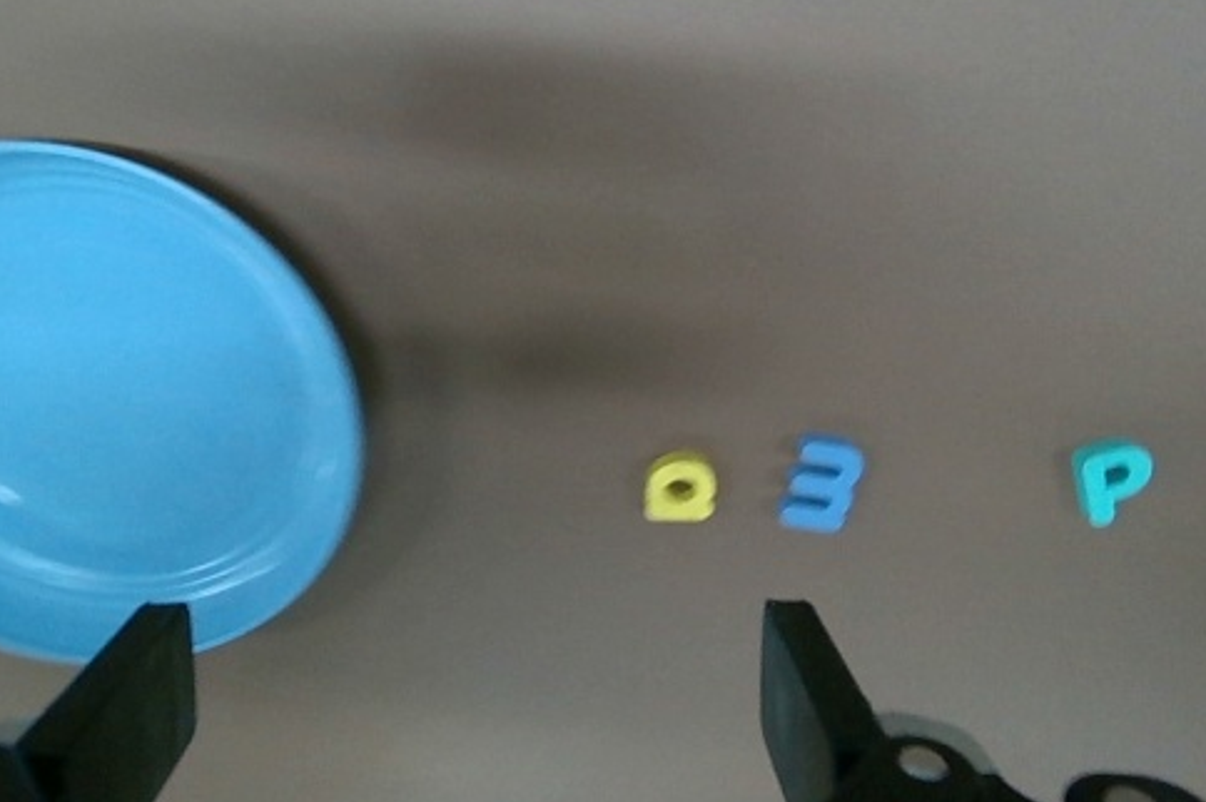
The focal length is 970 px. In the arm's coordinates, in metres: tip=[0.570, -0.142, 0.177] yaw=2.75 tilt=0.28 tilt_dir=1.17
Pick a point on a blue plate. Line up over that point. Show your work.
Blue plate: at (61, 402)
Where the gripper would land: (509, 250)
Gap right in the picture ~ -0.162 m
Gap up in the picture ~ -0.052 m
Picture right, in the arm's axes = (cos(yaw), sin(yaw)) = (cos(2.75), sin(2.75)) = (-0.924, 0.382)
Picture up, in the arm's axes = (-sin(yaw), cos(yaw)) = (-0.382, -0.924)
Move = gap right * picture right + gap up * picture up = -0.162 * (-0.924, 0.382) + (-0.052) * (-0.382, -0.924) = (0.170, -0.014) m
Target = tip + move = (0.570, -0.142) + (0.170, -0.014) = (0.740, -0.156) m
Length of the move = sqrt(0.170**2 + (-0.014)**2) = 0.171 m
Lined up before moving (within 0.02 m)? 0.171 >= 0.02, so no
